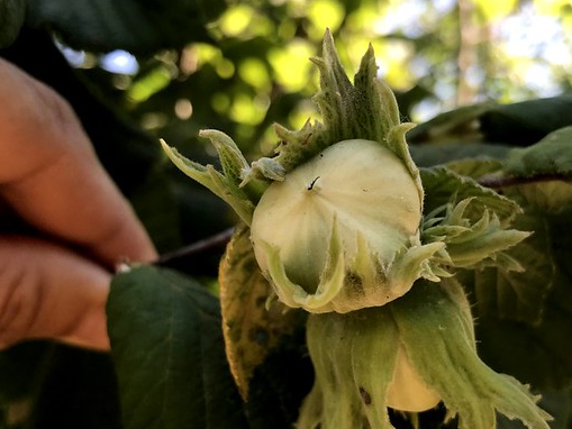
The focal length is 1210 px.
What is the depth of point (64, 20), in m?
0.19
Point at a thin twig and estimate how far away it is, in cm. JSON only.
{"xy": [194, 248], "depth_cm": 18.3}
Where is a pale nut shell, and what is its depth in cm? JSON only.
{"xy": [343, 202], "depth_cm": 13.2}
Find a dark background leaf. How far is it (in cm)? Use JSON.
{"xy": [110, 2], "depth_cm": 20.6}
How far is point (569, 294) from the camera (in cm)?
17.3
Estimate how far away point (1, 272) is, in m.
0.18
